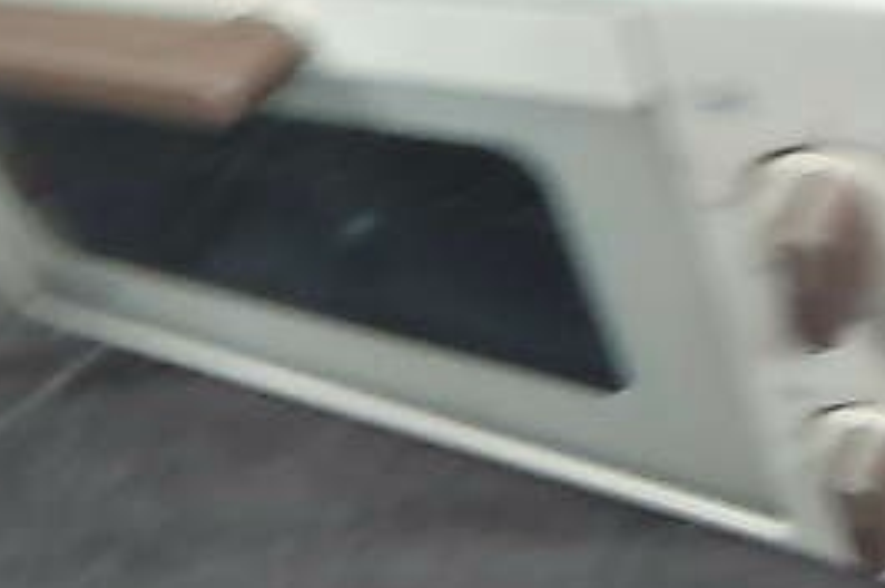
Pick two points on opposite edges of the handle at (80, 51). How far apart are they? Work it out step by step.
Actual size: about 2.3 cm
Opposite edges: (76, 106), (84, 13)
Size in the image = sqrt((84 - 76)^2 + (106 - 13)^2) = 93 px
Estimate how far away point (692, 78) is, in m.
0.271
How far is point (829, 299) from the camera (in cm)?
27.0
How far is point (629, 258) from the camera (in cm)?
32.8
